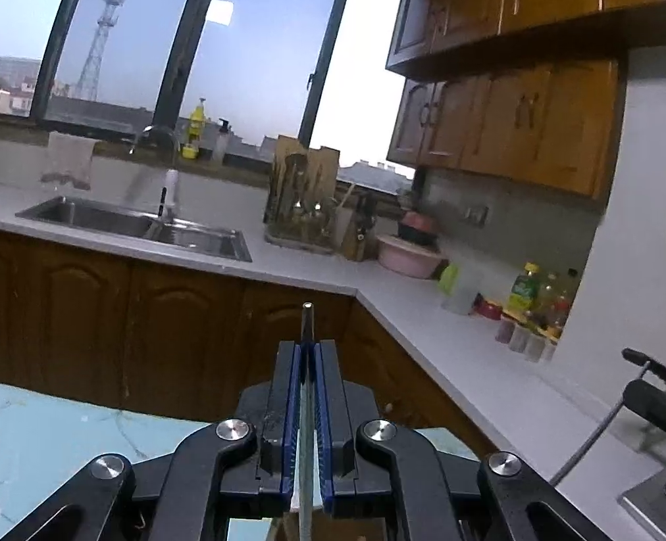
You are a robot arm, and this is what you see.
<question>How far is point (126, 265) from me, looking through this camera in centimetres?</question>
<answer>109 cm.</answer>
<question>Next: point (81, 281) or point (462, 221), which is closer to the camera?</question>
<answer>Point (81, 281).</answer>
<question>Compared with point (33, 148), is point (278, 32) closer to the camera? Write 1 for yes and 0 for no.</question>
<answer>0</answer>
<question>Distance from camera: which is greater, point (349, 123) or point (267, 284)?</question>
<answer>Point (349, 123).</answer>
<question>Any idea how far point (349, 123) is from point (278, 32) in centimetres?</question>
<answer>57 cm.</answer>
